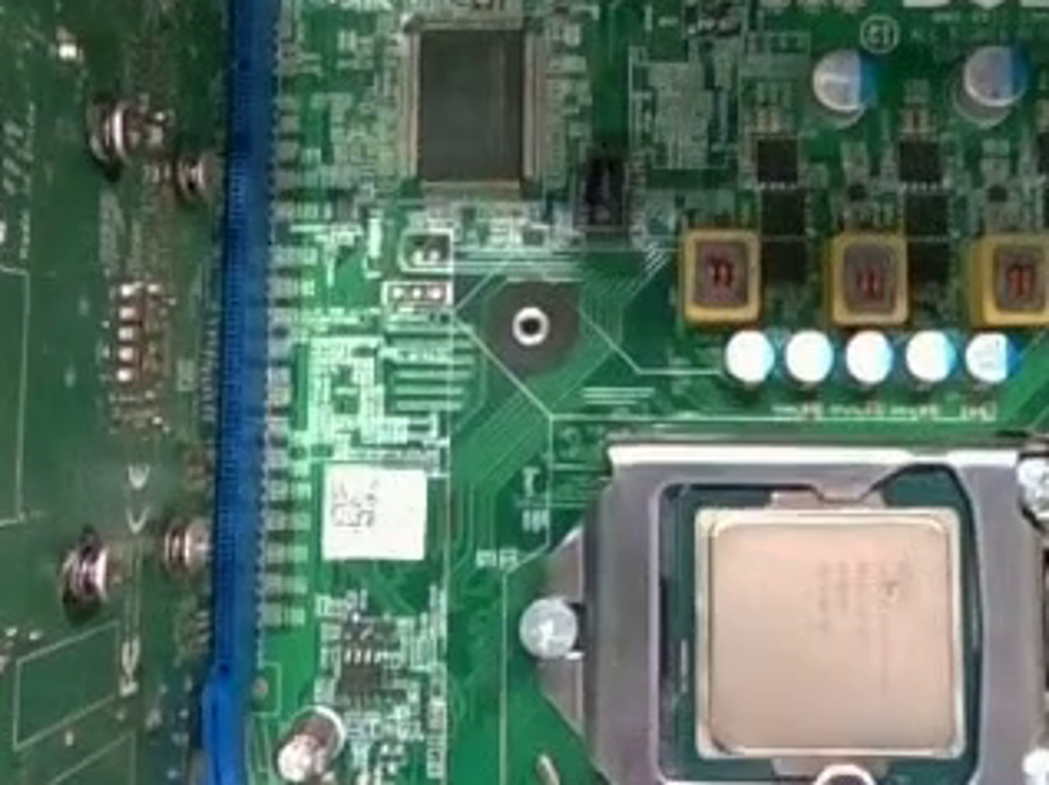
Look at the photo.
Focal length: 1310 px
Is the cpu too broad to fit between fingers with a 20 mm opening?
Options: Yes | No
Answer:
Yes
Picture the camera frozen in place: which way must the cpu move to reach the horizontal centre of the image?
Options: right | left
Answer:
left
